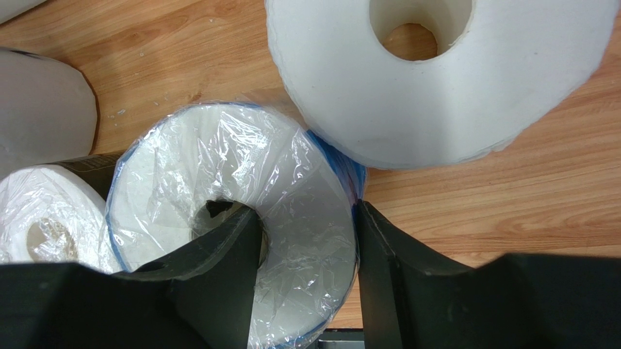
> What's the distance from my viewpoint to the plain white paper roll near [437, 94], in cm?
10.9 centimeters.
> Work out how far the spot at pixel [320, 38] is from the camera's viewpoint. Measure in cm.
11.6 centimeters.
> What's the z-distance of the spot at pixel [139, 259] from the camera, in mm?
142 millimeters.
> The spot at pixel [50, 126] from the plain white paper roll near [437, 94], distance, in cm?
27.0 centimeters.
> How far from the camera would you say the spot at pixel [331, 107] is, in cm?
12.0 centimeters.
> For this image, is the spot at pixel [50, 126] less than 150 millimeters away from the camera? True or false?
False.
